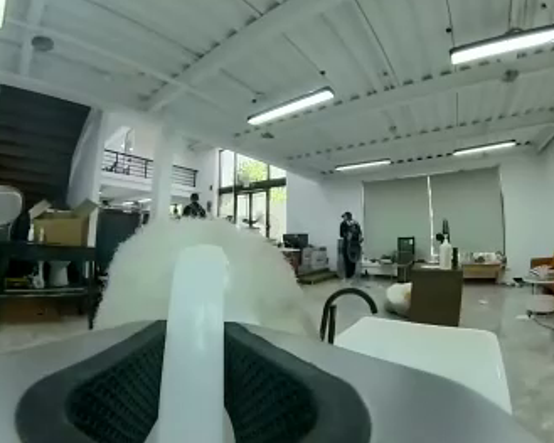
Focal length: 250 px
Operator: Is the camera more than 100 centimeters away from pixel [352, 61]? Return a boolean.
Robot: True
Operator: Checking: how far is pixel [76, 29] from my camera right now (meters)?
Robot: 1.466 meters.
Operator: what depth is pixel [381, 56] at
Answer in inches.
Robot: 96.5 inches.
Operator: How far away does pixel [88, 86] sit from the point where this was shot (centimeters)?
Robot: 222.0 centimeters.
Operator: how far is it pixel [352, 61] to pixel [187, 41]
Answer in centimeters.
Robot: 175.3 centimeters.
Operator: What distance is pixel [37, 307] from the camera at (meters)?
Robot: 1.864 meters.
